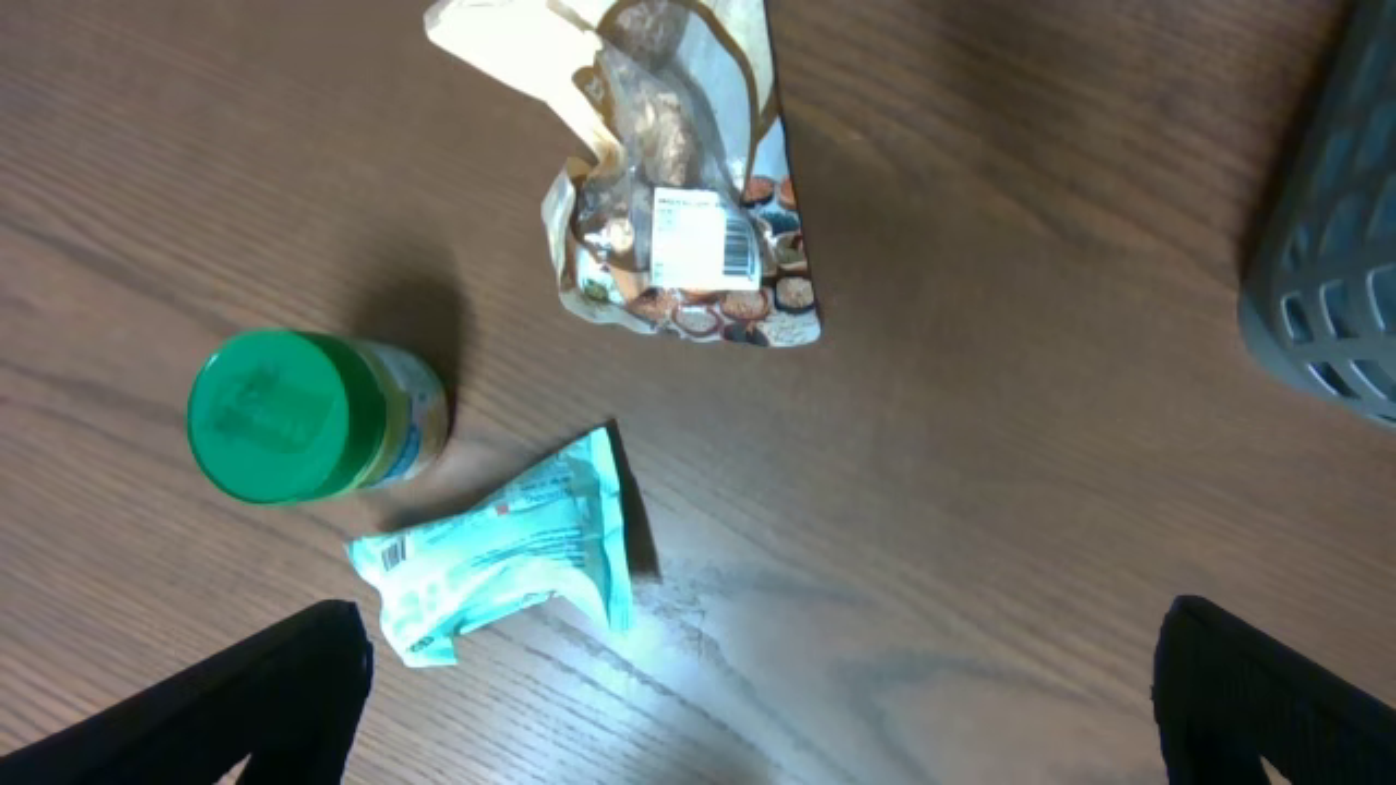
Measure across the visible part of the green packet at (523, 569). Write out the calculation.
Real size: about 10.9 cm
Edges: (384, 634), (621, 524)
Apparent size = sqrt((621 - 384)^2 + (634 - 524)^2) = 261 px
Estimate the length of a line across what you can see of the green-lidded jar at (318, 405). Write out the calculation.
Real size: about 6.0 cm
Edges: (318, 334), (318, 498)
Apparent size = 498 - 334 = 164 px
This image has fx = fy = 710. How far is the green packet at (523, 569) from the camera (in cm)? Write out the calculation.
Depth = focal length * real size / apparent size = 710 * 10.9 / 261 = 29.7 cm
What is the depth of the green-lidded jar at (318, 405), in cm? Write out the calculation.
Depth = focal length * real size / apparent size = 710 * 6.0 / 164 = 26.0 cm
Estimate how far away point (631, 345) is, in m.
0.330
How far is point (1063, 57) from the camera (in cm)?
31.3
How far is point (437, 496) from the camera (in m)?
0.337
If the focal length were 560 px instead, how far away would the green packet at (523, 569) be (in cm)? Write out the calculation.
Depth = focal length * real size / apparent size = 560 * 10.9 / 261 = 23.4 cm
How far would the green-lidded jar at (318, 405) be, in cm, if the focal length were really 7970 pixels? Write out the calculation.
Depth = focal length * real size / apparent size = 7970 * 6.0 / 164 = 291.6 cm
